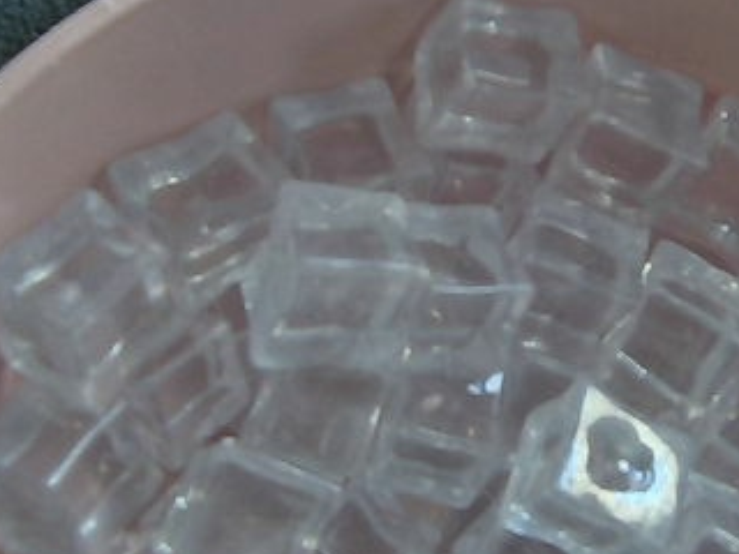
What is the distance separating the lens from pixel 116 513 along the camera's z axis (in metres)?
0.182

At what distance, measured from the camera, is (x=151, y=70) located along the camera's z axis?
0.508 ft

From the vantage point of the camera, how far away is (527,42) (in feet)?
0.576

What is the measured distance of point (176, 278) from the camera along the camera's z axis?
17.8 cm

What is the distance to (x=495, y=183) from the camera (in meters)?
0.185

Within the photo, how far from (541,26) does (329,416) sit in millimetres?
74

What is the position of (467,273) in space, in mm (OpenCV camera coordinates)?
(17, -1, 182)

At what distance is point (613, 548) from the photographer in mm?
175

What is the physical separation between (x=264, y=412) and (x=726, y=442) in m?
0.079

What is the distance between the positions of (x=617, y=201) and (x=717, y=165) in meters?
0.019

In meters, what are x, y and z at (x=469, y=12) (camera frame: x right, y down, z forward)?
(0.016, -0.043, 0.172)

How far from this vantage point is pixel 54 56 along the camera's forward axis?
141 millimetres

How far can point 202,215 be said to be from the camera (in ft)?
0.594

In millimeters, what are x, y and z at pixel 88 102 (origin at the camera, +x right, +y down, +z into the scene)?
(-38, -24, 152)

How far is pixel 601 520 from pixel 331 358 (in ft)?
0.169

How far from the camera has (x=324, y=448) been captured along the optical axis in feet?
0.604

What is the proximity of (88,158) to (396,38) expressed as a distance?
52 millimetres
